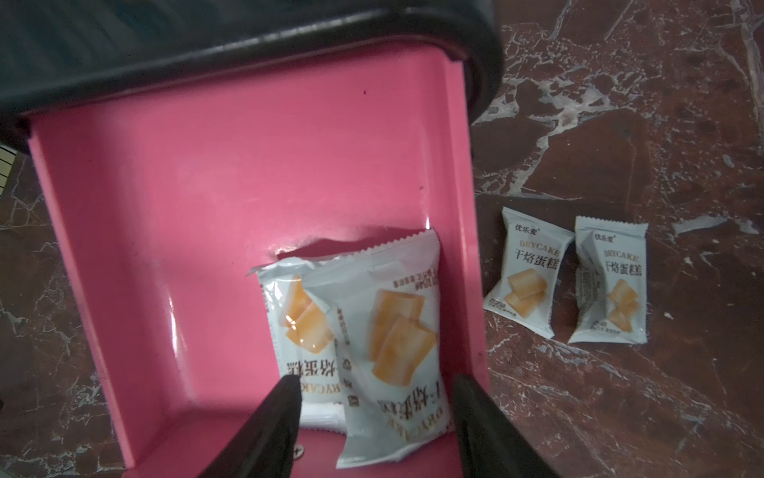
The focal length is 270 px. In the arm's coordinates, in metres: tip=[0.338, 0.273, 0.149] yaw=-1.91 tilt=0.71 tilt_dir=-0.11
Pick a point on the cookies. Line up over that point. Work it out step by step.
Cookies: at (396, 331)
Spot straight below the gripper: (379, 384)
Gap right in the picture: about 0.006 m
Gap up in the picture: about 0.018 m
Picture right, in the arm's axes = (cos(yaw), sin(yaw)) = (cos(-1.91), sin(-1.91)) = (-0.333, -0.943)
Picture up, in the arm's axes = (-sin(yaw), cos(yaw)) = (0.943, -0.333)
Move = gap right * picture right + gap up * picture up = 0.006 * (-0.333, -0.943) + 0.018 * (0.943, -0.333) = (0.015, -0.012) m
Target = tip + move = (0.338, 0.273) + (0.015, -0.012) = (0.353, 0.261) m
Distance to move = sqrt(0.015^2 + (-0.012)^2) = 0.019 m
Lined up before moving (within 0.02 m)? 0.019 < 0.02, so yes
